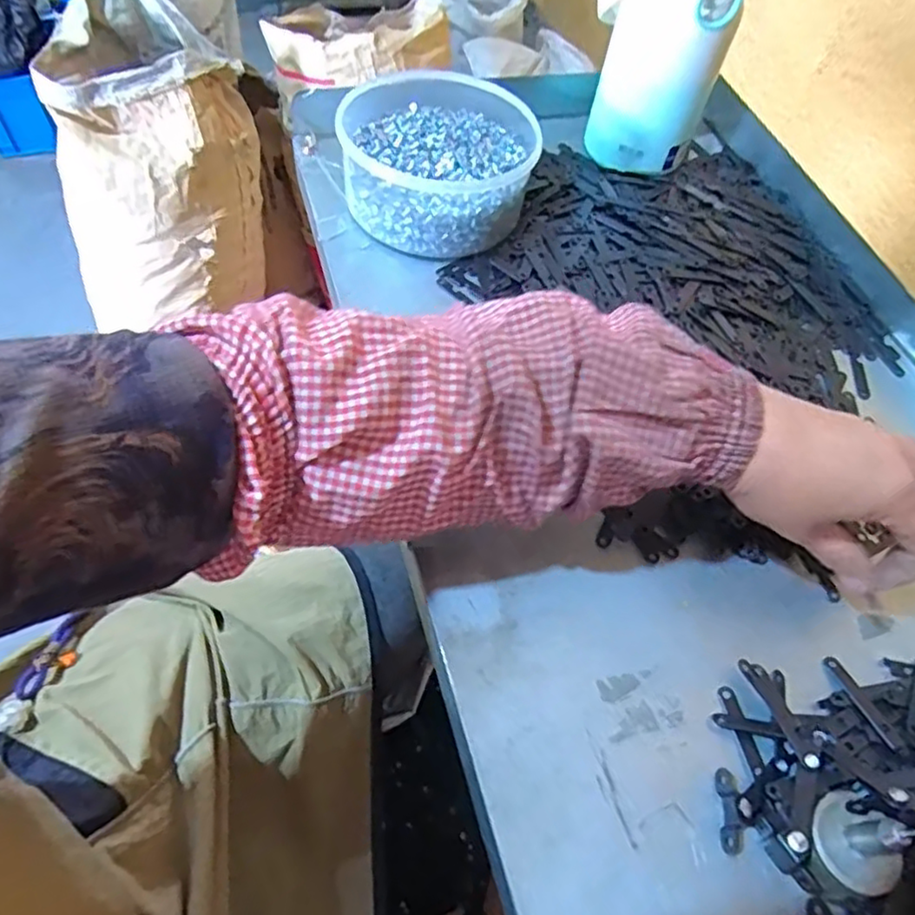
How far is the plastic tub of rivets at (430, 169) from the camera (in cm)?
52.1
